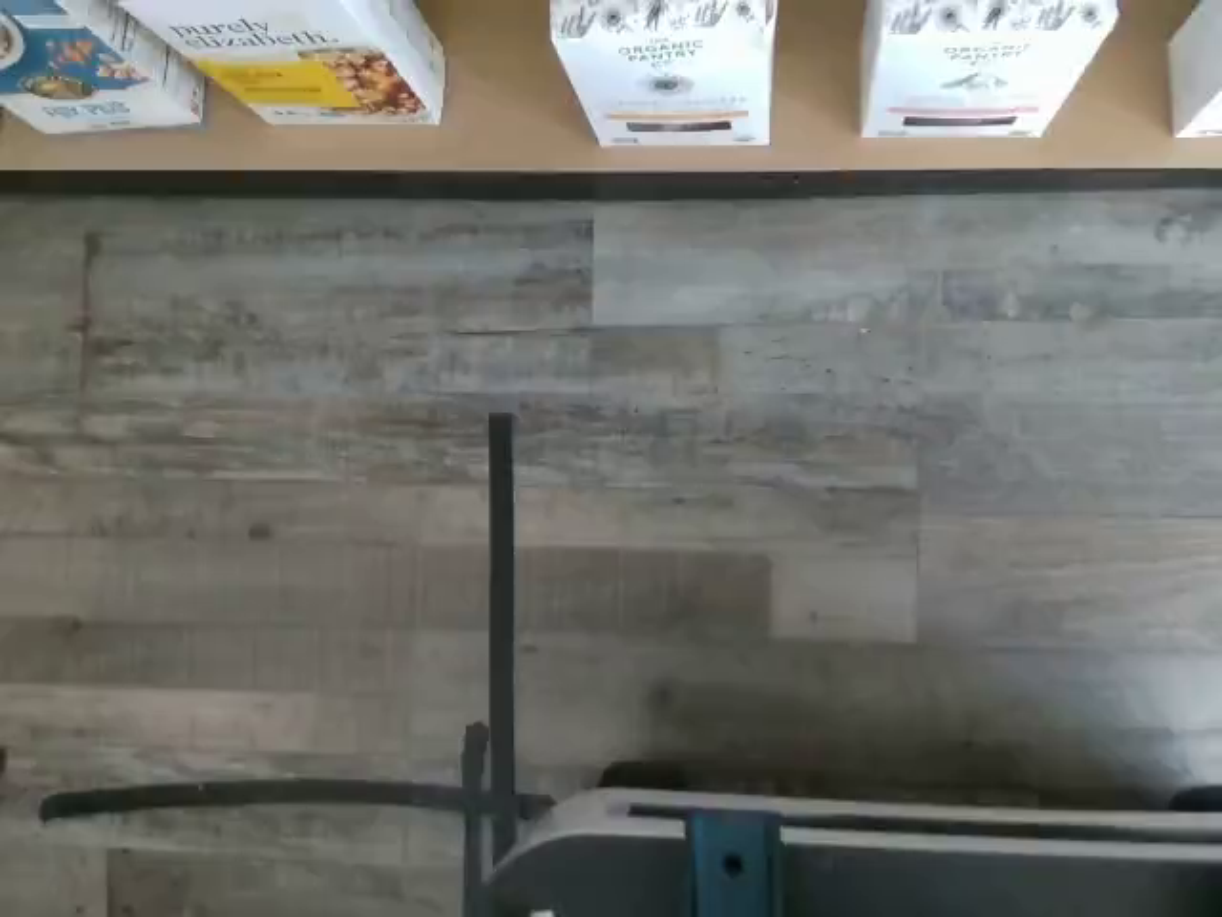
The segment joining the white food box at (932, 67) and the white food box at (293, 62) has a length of 39.1 centimetres.
